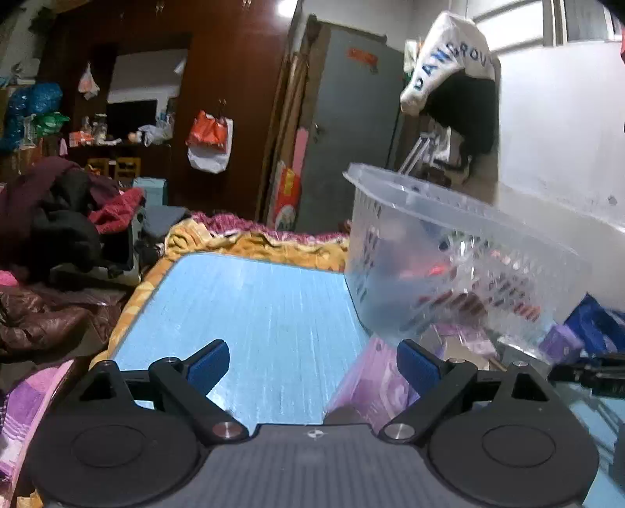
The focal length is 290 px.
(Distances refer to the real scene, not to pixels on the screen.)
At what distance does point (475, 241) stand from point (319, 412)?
16.2 centimetres

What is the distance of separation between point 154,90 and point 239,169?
1.434 metres

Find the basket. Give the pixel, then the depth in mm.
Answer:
(449, 219), 175 mm

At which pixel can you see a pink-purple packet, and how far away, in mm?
(375, 379), 157 mm

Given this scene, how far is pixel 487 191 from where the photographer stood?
1.108 meters

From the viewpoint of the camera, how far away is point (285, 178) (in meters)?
2.333

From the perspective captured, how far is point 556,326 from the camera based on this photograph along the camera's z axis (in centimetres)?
22.1

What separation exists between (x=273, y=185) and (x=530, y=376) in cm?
246.9

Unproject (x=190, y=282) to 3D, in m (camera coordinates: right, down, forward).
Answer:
(-0.119, 0.005, 0.268)

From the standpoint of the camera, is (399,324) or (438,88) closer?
(399,324)

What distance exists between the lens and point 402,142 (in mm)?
2358

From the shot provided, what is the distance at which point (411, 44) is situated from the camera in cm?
122.7

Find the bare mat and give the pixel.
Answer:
[266, 313]

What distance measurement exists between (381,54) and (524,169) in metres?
1.932

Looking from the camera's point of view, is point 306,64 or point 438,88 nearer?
point 438,88

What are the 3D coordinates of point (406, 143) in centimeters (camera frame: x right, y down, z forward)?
(82.6, -117.2, 227.0)

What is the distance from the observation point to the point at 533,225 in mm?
821

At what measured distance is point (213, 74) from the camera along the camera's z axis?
1.750 meters

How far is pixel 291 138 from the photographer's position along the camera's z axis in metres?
2.350

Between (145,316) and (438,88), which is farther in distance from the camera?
(438,88)
